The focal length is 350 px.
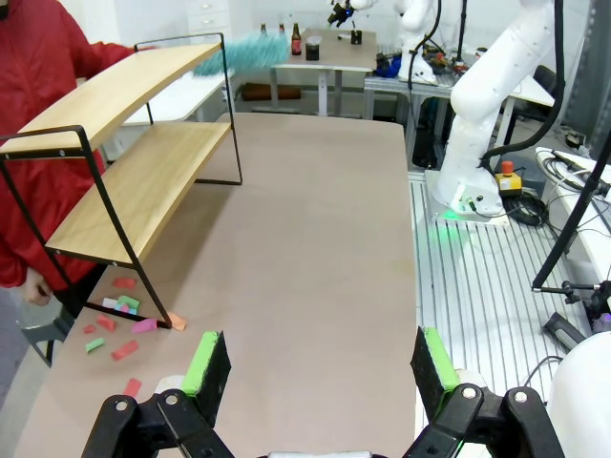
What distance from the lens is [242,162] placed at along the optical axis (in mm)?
882

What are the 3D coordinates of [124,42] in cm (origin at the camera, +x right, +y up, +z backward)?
(-108.0, 112.3, -159.4)

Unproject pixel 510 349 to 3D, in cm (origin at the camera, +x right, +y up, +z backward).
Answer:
(43.1, -24.6, -63.0)

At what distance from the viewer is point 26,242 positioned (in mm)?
543

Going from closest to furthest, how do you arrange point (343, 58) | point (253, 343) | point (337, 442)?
point (337, 442)
point (253, 343)
point (343, 58)

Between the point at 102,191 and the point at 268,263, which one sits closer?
the point at 102,191

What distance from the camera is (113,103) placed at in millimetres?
367

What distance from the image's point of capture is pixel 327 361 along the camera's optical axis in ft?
1.617

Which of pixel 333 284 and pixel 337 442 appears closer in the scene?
pixel 337 442

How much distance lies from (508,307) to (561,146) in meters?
3.178

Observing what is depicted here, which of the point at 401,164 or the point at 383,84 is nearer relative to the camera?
the point at 401,164

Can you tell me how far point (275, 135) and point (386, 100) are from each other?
2161 mm

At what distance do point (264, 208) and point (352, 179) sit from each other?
0.225 meters

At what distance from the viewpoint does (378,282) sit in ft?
1.957

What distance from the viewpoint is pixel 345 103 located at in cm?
340.8

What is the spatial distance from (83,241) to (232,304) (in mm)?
266

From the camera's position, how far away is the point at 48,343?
4.004 feet

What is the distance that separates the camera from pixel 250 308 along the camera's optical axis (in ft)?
1.838

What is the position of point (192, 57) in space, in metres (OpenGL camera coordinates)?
(-0.193, 0.291, -0.495)

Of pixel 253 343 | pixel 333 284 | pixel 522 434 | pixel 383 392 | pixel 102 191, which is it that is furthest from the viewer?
pixel 333 284

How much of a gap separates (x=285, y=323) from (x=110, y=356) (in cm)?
30.3

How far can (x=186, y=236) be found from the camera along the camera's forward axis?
2.256 ft

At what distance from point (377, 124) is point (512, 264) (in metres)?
0.583
